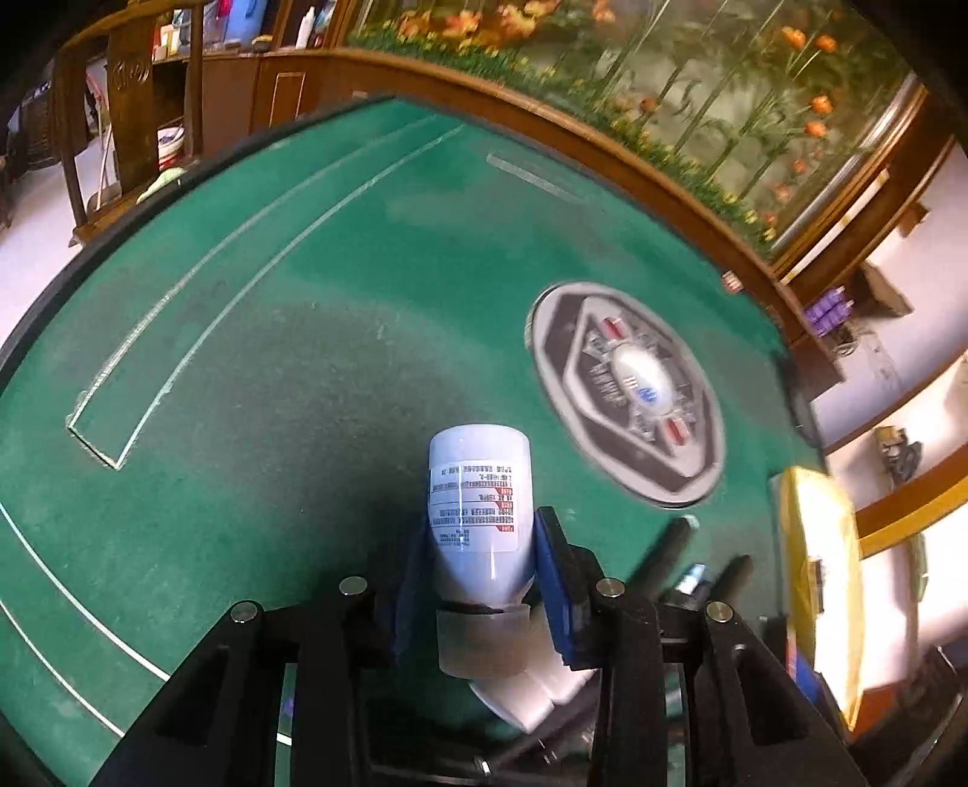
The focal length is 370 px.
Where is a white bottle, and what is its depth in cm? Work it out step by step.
Position in the image: (478, 503)
Endpoints: (436, 552), (532, 550)
Size in pixels = sqrt((532 - 436)^2 + (552 - 550)^2) = 96 px
Physical size: about 2.8 cm
Distance = focal length * physical size / size in pixels = 370 * 2.8 / 96 = 10.8 cm
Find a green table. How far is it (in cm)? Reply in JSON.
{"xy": [273, 364], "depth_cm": 15.7}
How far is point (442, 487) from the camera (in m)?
0.111
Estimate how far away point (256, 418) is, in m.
0.143
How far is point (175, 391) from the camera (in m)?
0.130
